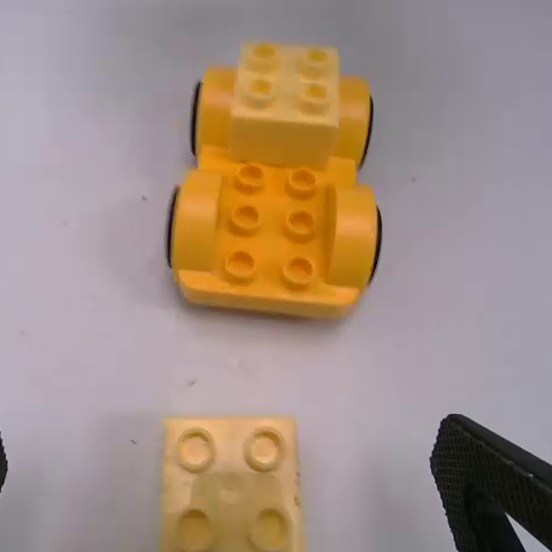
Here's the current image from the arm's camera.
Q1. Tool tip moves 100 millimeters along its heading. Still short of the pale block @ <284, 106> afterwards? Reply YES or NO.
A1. NO.

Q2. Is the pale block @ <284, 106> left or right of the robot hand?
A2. right

